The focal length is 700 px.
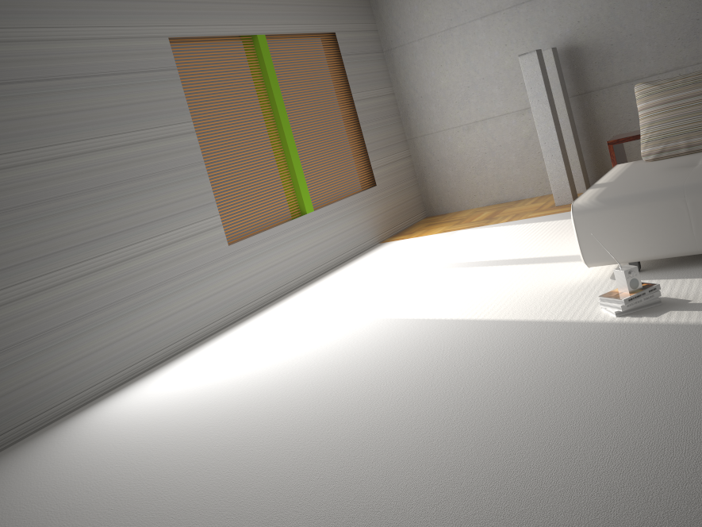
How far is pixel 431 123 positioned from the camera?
30.1 feet

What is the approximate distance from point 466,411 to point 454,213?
20.4 ft

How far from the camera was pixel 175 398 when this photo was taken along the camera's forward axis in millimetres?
4582

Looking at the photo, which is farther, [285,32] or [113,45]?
[285,32]

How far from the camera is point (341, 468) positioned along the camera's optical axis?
2992 mm

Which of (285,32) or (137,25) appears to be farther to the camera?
(285,32)

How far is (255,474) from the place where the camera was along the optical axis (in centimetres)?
316

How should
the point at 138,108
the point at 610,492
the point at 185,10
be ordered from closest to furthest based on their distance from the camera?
the point at 610,492 → the point at 138,108 → the point at 185,10

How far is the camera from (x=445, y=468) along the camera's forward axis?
2762 millimetres

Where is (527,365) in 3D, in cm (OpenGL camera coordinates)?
(87, -50, -353)

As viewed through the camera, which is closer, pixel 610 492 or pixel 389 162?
pixel 610 492

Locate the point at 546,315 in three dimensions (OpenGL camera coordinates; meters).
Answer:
(1.15, -0.30, -4.19)

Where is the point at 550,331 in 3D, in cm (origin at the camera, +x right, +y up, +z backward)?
(109, -37, -392)

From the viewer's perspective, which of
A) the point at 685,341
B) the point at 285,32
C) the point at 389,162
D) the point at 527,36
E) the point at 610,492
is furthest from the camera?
the point at 389,162

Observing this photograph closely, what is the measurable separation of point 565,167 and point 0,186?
552 cm

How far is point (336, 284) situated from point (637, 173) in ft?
9.54

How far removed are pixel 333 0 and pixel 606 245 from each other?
17.3 feet

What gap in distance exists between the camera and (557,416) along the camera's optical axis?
115 inches

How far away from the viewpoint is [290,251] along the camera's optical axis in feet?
23.2

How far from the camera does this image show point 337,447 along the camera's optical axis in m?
3.21

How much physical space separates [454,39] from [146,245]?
5043mm

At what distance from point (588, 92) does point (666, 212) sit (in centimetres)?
424

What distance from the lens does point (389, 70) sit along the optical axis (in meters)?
9.25
